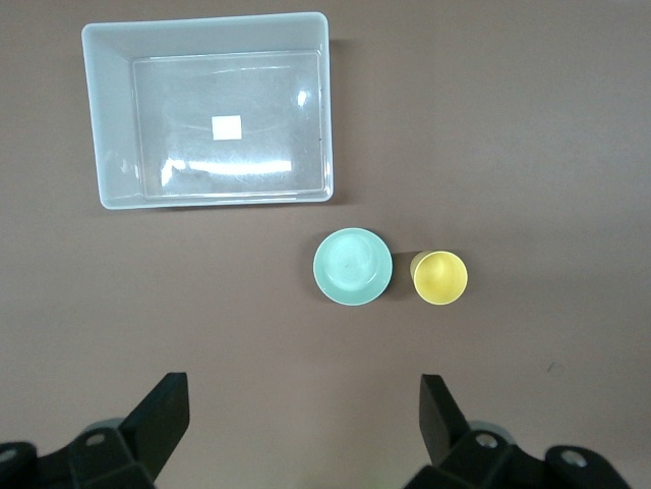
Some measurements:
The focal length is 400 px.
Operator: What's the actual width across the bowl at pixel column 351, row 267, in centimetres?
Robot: About 12.6 centimetres.
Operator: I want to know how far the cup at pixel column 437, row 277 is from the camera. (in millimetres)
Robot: It's 624 millimetres away.
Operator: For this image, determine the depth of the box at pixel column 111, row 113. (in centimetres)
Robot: The camera is 56.1 centimetres from the box at pixel column 111, row 113.
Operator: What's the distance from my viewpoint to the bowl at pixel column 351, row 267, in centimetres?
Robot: About 64.2 centimetres.
